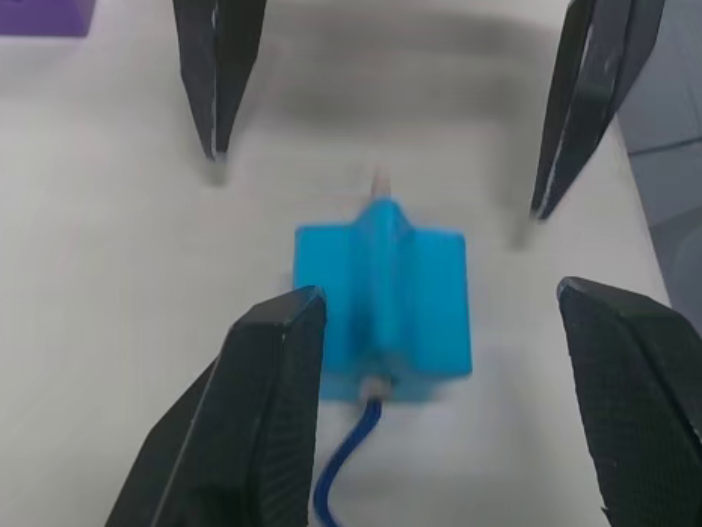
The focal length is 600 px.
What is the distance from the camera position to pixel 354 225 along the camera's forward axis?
114 millimetres

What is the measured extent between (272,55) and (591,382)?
12.8 centimetres

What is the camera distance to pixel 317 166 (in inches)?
5.95

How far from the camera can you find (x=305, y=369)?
79 mm

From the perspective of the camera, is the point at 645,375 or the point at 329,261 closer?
the point at 645,375

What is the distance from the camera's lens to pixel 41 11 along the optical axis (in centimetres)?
16.3

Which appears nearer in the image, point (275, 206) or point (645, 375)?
point (645, 375)

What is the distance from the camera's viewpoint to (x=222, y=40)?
13.0 cm

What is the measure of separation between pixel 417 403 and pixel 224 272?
2.01 inches

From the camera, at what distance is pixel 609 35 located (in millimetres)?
114

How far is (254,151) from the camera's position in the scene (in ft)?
0.501

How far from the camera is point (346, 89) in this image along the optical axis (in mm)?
165

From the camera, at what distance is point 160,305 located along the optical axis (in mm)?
130

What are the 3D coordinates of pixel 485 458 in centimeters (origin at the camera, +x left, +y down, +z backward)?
(-2.6, 3.8, -11.4)

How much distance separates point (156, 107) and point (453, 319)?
0.101 m

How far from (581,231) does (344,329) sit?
0.238 ft

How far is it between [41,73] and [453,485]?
0.148 m

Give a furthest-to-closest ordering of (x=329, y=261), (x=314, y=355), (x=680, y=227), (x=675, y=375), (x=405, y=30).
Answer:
1. (x=680, y=227)
2. (x=405, y=30)
3. (x=329, y=261)
4. (x=314, y=355)
5. (x=675, y=375)

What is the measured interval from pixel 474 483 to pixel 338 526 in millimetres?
26

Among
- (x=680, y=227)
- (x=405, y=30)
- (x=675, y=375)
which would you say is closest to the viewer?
(x=675, y=375)

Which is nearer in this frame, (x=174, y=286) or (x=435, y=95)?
(x=174, y=286)

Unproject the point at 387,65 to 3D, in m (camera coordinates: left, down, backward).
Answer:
(-0.010, -0.057, -0.170)

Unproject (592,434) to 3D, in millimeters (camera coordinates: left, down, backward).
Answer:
(-35, 24, -83)
